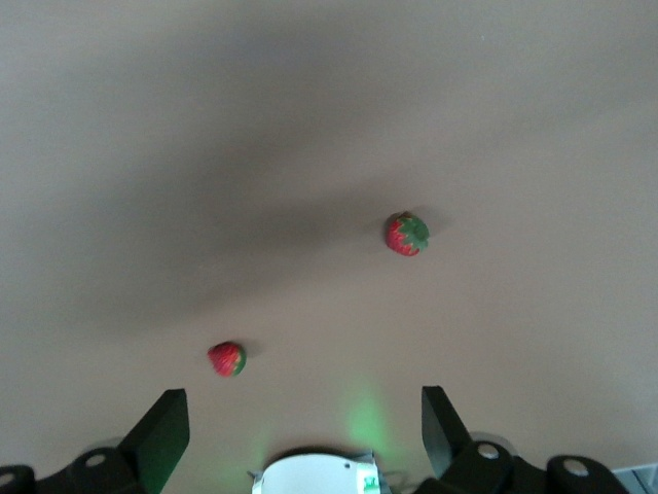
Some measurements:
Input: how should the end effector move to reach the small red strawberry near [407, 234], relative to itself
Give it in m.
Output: 0.072 metres right, then 0.053 metres up, then 0.155 metres forward
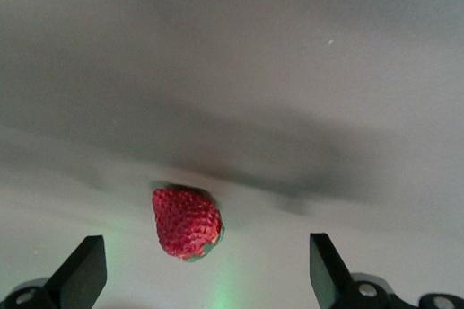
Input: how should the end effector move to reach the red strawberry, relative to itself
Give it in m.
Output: 0.009 metres left, then 0.011 metres up, then 0.001 metres back
